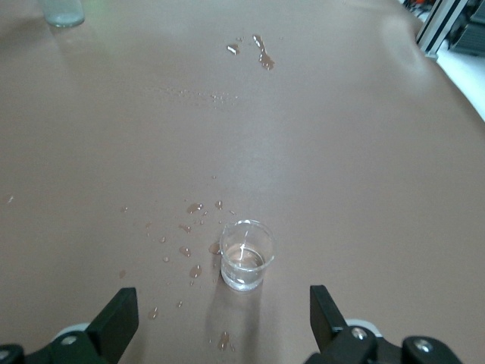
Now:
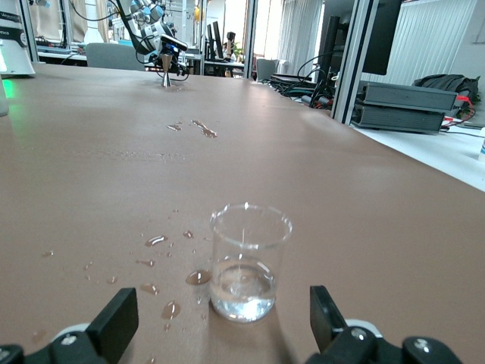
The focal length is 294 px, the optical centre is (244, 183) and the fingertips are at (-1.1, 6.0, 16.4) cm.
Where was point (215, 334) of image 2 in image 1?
[218, 294]
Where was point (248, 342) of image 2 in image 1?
[238, 305]
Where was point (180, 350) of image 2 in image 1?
[197, 301]
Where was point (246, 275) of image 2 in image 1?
[246, 257]
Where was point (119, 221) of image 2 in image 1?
[171, 183]
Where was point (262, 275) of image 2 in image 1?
[258, 259]
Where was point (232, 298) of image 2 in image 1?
[233, 272]
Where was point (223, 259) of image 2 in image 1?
[232, 247]
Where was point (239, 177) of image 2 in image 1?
[278, 138]
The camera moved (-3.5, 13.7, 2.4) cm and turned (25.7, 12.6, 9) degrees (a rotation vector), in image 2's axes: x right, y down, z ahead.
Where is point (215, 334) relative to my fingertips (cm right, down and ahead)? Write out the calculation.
Match in image 1: (218, 294)
Lens distortion: small
Without the rotation = (218, 294) rotated by (-25.7, -12.6, -9) degrees = (166, 514)
Shift in y = 514 − 334 = 180 px
Pixels from centre = 514 − 183 = 331 px
Depth = (focal length × move down − pixels from centre × move ahead) ÷ shift = (294 × 13.7 − 331 × 2.4) ÷ 180 = (4027.8 − 794.4) ÷ 180 = 3233.4 ÷ 180 = 18.0 cm
Right of the camera ≈ -1.8 cm
Down from the camera ≈ 9.4 cm
From the fingertips = (right, down, depth) − fingertips = (-1.8, 9.4, 18.0) − (-1.1, 6.0, 16.4) = (-0.7, 3.4, 1.6) cm
Would the fingertips close on that exact spot? no
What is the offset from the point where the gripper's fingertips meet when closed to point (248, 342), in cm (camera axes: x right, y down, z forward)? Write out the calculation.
Match in image 1: (238, 305)
Lens distortion: small
Without the rotation = (238, 305) rotated by (-25.7, -12.6, -9) degrees = (197, 525)
Shift in y = 525 − 342 = 183 px
Pixels from centre = 525 − 183 = 342 px
Depth = (focal length × move down − pixels from centre × move ahead) ÷ shift = (294 × 13.7 − 342 × 2.4) ÷ 183 = (4027.8 − 820.8) ÷ 183 = 3207 ÷ 183 = 17.5 cm
Right of the camera = (x − centre x) × depth ÷ focal length = (248 − 244) × 17.5 ÷ 294 = 0.2 cm
Down from the camera = (y − centre y) × depth ÷ focal length = (342 − 183) × 17.5 ÷ 294 = 9.5 cm
From the fingertips = (right, down, depth) − fingertips = (0.2, 9.5, 17.5) − (-1.1, 6.0, 16.4) = (1.3, 3.5, 1.1) cm
Would the fingertips close on that exact spot? no
